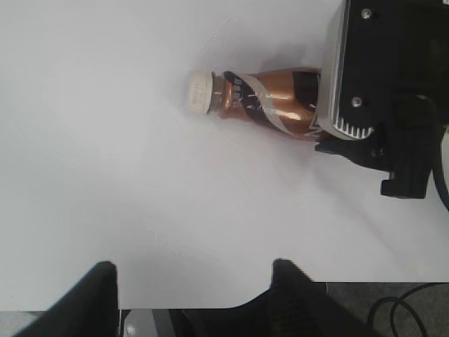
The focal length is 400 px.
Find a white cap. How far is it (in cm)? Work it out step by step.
Pixel: (200, 84)
Edges: (197, 111), (202, 71)
Size in the image = √((202 − 197)² + (111 − 71)²) = 40 px
True size ≈ 3.3 cm
Depth = focal length × true size / size in the image = 400 × 3.3 / 40 = 33.0 cm
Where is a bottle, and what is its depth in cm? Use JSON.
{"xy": [278, 100], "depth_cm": 30.8}
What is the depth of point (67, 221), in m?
0.334
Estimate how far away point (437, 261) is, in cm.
39.8
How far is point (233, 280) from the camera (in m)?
0.363
